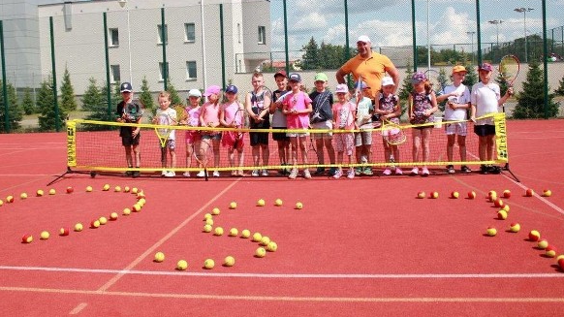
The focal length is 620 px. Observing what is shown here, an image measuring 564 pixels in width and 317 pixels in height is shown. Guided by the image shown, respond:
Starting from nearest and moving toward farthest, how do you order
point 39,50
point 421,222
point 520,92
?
point 421,222 < point 520,92 < point 39,50

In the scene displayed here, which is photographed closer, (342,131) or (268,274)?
(268,274)

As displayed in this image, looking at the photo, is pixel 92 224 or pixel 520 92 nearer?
pixel 92 224

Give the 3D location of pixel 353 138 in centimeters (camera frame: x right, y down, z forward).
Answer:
(123, -35, 1066)

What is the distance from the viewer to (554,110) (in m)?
22.4

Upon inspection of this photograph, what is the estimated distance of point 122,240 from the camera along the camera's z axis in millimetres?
6627

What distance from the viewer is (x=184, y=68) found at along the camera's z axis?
33.3 m

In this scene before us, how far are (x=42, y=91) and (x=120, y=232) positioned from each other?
26.0m

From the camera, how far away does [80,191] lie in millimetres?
10069

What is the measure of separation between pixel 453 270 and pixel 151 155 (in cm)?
1087

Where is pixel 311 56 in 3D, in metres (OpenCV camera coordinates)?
(1.09, -3.74, 22.78)

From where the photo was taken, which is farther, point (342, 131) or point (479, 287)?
point (342, 131)

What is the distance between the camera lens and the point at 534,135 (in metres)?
17.0

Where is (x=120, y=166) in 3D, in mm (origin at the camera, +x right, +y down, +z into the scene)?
(-3456, 166, 13245)

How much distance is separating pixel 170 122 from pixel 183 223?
15.1 ft

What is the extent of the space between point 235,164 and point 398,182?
3952 millimetres

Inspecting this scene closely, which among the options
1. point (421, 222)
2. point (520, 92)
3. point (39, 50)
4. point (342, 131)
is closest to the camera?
point (421, 222)

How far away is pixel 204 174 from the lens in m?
11.0

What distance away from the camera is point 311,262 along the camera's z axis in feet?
18.4

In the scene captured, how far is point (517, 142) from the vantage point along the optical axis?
15.2 metres

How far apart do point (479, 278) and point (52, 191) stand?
708 cm

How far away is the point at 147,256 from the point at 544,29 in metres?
20.4

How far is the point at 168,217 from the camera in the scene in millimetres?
7773
